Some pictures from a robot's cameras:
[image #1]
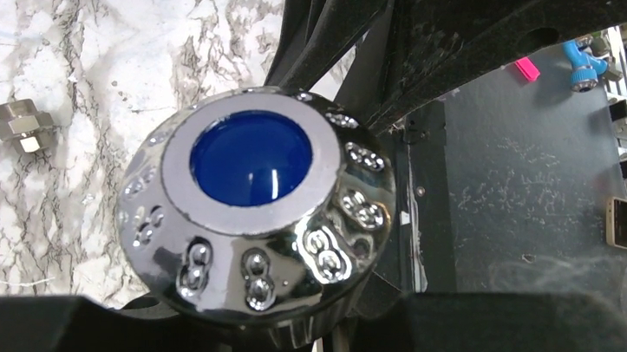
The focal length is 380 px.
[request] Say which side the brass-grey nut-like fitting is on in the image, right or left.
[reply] left
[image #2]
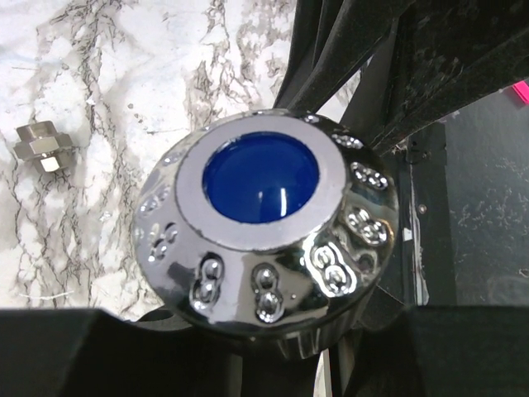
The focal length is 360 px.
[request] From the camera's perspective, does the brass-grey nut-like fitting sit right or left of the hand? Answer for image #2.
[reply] left
